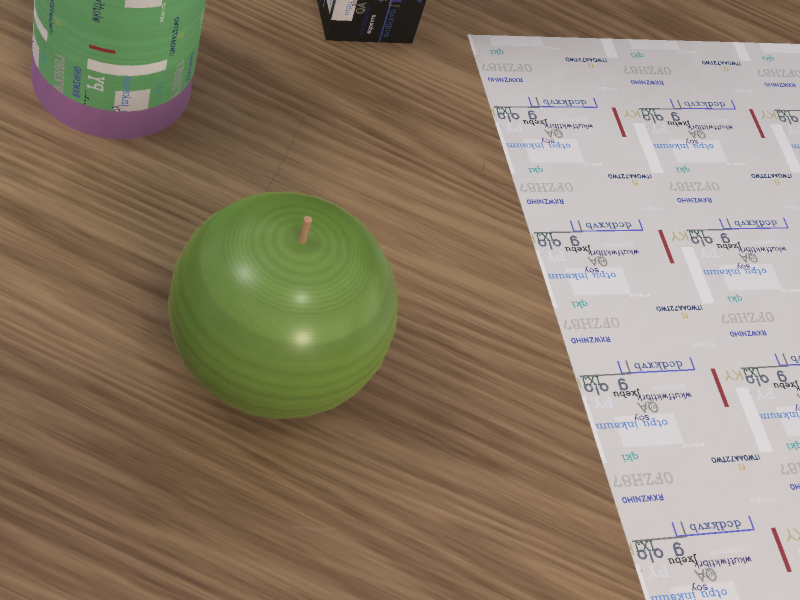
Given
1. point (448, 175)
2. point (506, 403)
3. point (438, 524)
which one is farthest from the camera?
point (448, 175)

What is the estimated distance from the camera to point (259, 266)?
1.413ft

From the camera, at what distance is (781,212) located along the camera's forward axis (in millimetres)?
592

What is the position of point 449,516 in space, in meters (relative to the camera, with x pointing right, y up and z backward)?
(0.016, -0.071, -0.471)

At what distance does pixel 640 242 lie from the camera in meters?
0.564

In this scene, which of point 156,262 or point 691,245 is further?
point 691,245

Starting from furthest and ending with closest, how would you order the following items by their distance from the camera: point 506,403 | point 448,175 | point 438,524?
point 448,175
point 506,403
point 438,524

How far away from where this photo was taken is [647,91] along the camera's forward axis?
61.8 centimetres

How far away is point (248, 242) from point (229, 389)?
46 mm

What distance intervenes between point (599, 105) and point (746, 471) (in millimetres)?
176

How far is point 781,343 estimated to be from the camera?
0.549m

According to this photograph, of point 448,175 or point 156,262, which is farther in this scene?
point 448,175

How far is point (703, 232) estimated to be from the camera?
1.886 feet

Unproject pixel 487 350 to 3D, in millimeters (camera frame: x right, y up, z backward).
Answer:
(31, -18, -515)

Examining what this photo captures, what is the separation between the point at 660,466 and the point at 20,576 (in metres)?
0.219

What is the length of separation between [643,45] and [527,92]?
0.070m

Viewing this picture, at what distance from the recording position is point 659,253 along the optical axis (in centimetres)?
56.3

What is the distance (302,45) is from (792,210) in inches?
8.39

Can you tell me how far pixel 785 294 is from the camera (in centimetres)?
56.5

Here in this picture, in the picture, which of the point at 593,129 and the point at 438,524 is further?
the point at 593,129

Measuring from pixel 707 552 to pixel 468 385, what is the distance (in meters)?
0.099

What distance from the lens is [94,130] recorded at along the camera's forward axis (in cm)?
52.9

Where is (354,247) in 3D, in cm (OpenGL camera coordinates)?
(-1.4, 1.6, -44.4)
